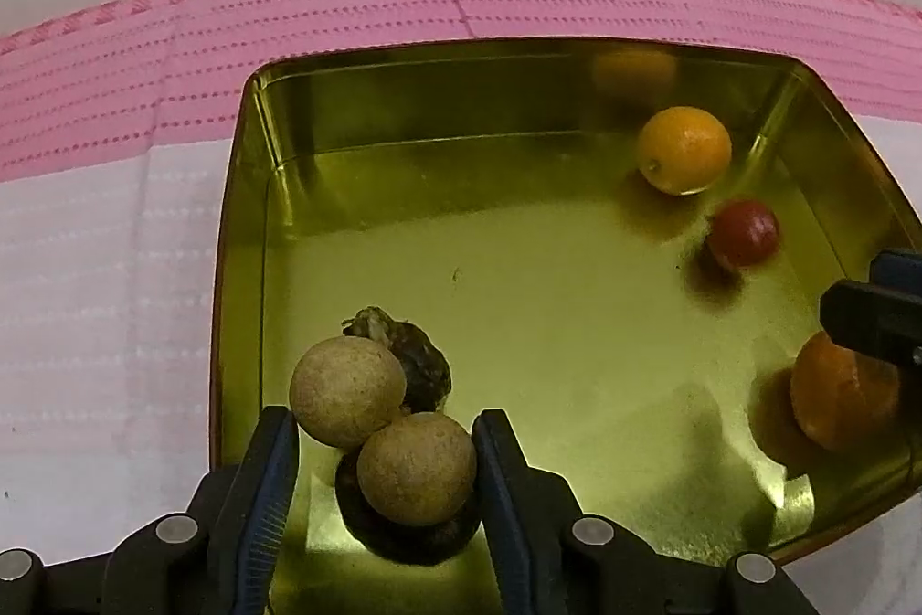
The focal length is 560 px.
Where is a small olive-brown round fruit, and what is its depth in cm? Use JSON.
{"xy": [344, 394], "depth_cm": 11.1}
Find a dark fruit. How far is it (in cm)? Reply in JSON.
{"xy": [746, 229], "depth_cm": 16.5}
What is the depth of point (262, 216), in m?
0.19
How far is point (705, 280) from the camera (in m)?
0.18
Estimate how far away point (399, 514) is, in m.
0.10
